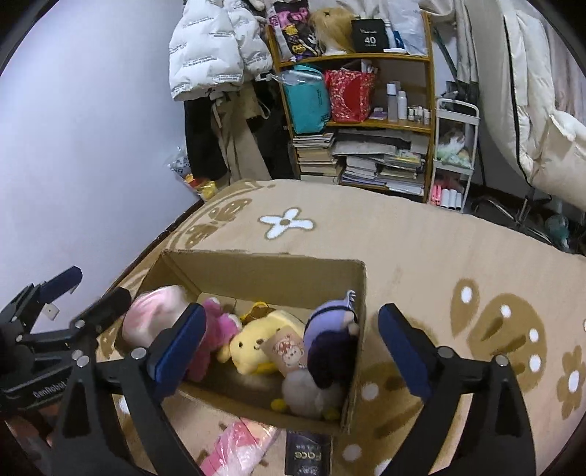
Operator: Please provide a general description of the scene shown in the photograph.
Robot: An open box holding several soft toys rests on a surface with a floral pattern, with black gripper parts visible at the edges of the view. Behind it, a shelving unit holds papers, bottles and bags, and garments hang nearby against a pale wall.
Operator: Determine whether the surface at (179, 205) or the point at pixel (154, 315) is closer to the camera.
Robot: The point at pixel (154, 315).
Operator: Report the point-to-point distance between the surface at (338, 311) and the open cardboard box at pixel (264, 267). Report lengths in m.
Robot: Approximately 0.086 meters.
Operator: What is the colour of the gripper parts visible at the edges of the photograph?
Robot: The gripper parts are black.
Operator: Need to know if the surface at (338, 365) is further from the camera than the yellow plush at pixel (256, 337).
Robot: No.
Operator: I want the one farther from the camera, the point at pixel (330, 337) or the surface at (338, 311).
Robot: The surface at (338, 311).
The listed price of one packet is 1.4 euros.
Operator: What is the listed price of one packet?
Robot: 1.4 euros
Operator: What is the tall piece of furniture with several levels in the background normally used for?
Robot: Storing items
